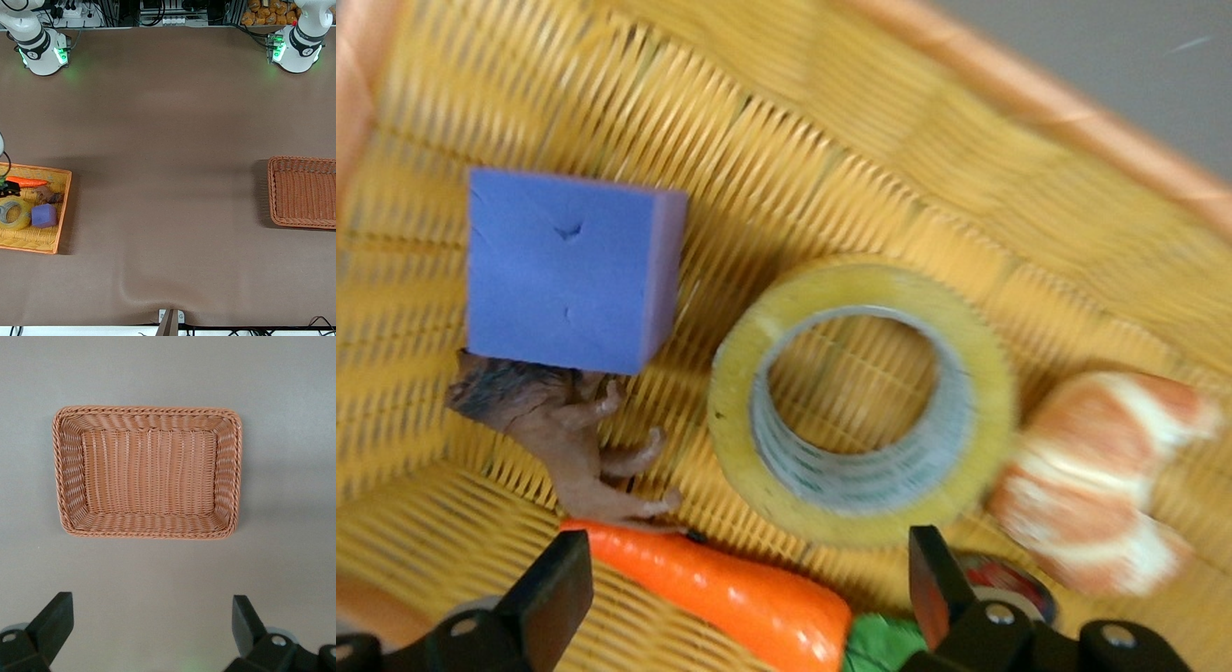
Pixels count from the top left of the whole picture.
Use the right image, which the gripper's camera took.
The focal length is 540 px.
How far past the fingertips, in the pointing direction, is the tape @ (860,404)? 7.4 cm more.
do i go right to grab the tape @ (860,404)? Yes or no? yes
